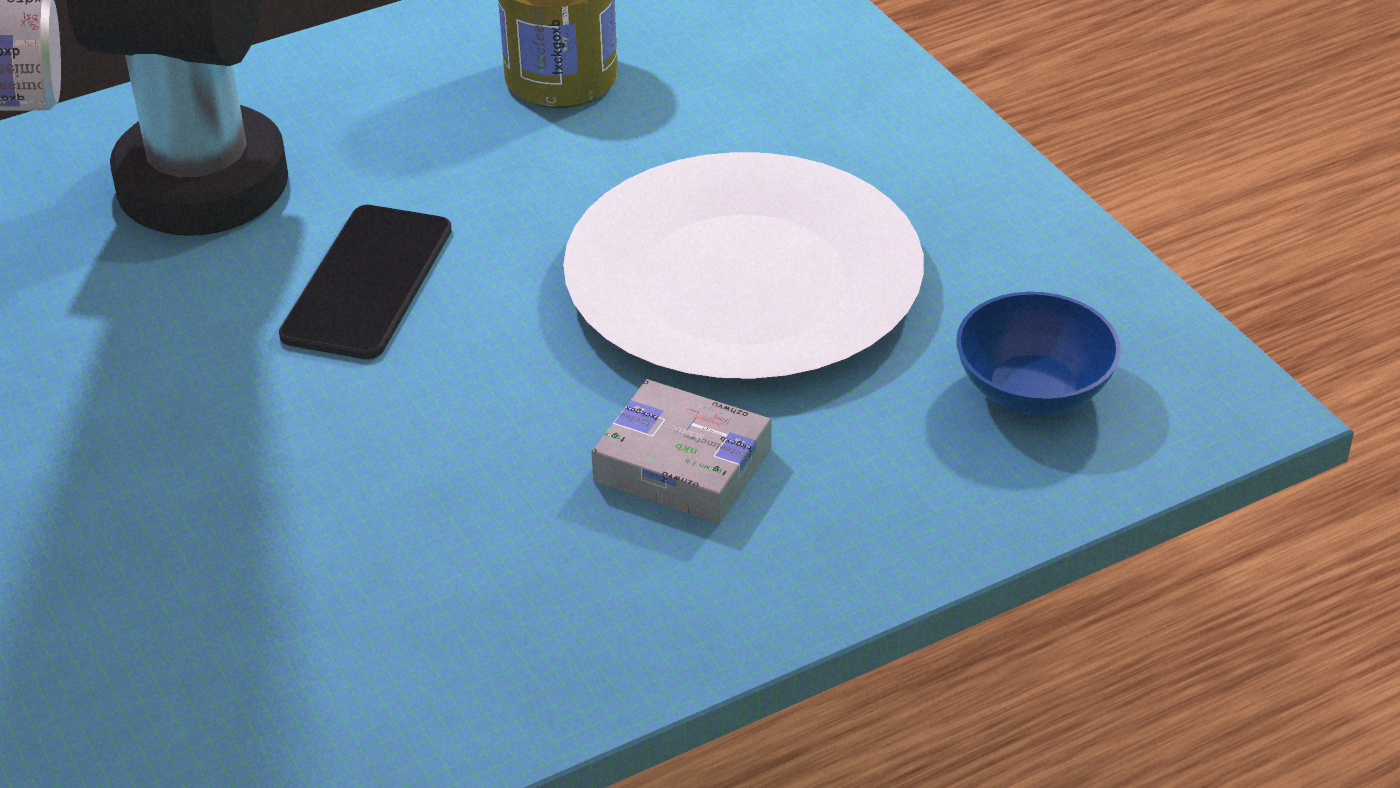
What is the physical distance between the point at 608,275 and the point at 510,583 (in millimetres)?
284

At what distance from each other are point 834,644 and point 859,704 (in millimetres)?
899

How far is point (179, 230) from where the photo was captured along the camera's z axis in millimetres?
1695

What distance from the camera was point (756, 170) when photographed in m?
1.723

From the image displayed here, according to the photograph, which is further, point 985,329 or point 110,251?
point 110,251

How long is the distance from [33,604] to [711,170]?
0.576 metres

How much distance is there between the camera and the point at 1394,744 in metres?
2.242

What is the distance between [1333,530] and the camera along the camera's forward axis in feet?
8.043

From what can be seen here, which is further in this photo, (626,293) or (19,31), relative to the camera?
(626,293)

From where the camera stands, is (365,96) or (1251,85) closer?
(365,96)

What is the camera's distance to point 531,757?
4.411 feet

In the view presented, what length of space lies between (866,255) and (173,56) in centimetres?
49.3

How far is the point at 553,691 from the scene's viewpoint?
1380 mm

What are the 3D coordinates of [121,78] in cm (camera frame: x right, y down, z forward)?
(-49.8, -27.2, 205.9)

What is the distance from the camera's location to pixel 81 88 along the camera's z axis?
6.712 feet

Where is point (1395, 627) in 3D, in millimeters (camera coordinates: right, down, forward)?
(683, 229, 2351)

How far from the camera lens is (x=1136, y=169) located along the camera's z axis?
2.913 meters
